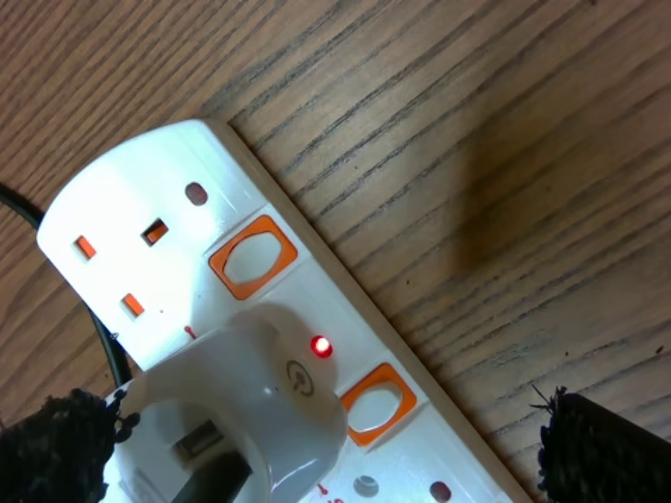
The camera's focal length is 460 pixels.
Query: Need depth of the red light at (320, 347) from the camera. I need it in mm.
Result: 127 mm
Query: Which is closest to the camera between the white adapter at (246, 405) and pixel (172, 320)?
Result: the white adapter at (246, 405)
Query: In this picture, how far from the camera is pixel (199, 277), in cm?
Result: 12.8 cm
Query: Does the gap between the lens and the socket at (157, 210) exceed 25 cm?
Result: no
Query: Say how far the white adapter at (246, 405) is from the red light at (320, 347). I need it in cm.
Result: 3.2 cm
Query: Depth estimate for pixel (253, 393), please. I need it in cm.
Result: 10.1 cm
